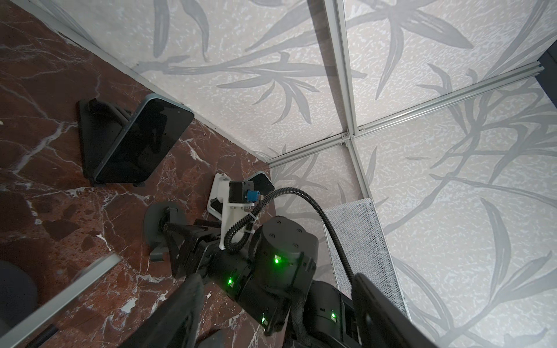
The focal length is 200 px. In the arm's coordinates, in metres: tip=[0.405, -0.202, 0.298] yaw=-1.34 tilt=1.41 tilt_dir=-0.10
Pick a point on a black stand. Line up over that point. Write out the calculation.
Black stand: pixel (103, 119)
Going straight down, the gripper lands at: (7, 329)
Offset right in the image ≈ -0.058 m (as if seen from straight overhead; perspective puts the point's pixel right of the landing spot)
Offset up in the image ≈ 0.242 m
Image right, in the arm's axes = (cos(yaw), sin(yaw)) = (cos(-1.34), sin(-1.34)) = (0.229, -0.973)
Image up, in the arm's axes = (-sin(yaw), cos(yaw)) = (0.973, 0.229)
Move = offset right * image right + offset up * image up = -0.058 * (0.229, -0.973) + 0.242 * (0.973, 0.229) = (0.222, 0.112) m
New position = tip + move = (0.405, -0.202) + (0.222, 0.112) = (0.627, -0.090) m
Distance to move = sqrt(0.222^2 + 0.112^2) = 0.249 m
Lined up before the move (within 0.02 m)? 0.249 >= 0.02, so no
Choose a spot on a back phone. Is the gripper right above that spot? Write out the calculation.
Back phone: pixel (161, 119)
Going straight down, the gripper lands at: (7, 329)
Offset right in the image ≈ -0.030 m (as if seen from straight overhead; perspective puts the point's pixel right of the landing spot)
Offset up in the image ≈ 0.197 m
Image right, in the arm's axes = (cos(yaw), sin(yaw)) = (cos(-1.34), sin(-1.34)) = (0.229, -0.973)
Image up, in the arm's axes = (-sin(yaw), cos(yaw)) = (0.973, 0.229)
Move = offset right * image right + offset up * image up = -0.030 * (0.229, -0.973) + 0.197 * (0.973, 0.229) = (0.185, 0.074) m
New position = tip + move = (0.405, -0.202) + (0.185, 0.074) = (0.590, -0.128) m
Distance to move = sqrt(0.185^2 + 0.074^2) = 0.199 m
Lined up (within 0.02 m)? 0.199 >= 0.02, so no
